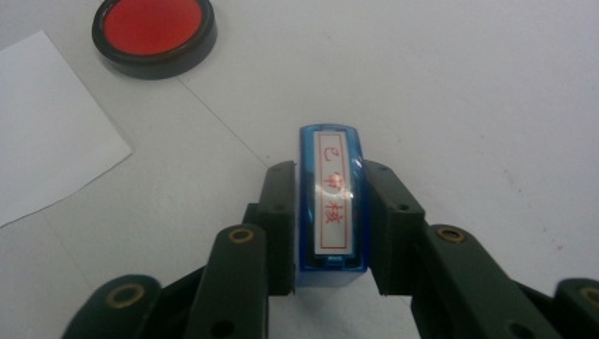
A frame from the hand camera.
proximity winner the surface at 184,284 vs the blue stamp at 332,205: the surface at 184,284
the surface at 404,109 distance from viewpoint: 17.0cm
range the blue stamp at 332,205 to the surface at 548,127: 15.3cm
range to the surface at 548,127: 16.7cm
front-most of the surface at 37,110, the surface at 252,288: the surface at 252,288
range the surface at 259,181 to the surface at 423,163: 8.4cm
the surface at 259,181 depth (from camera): 15.1cm
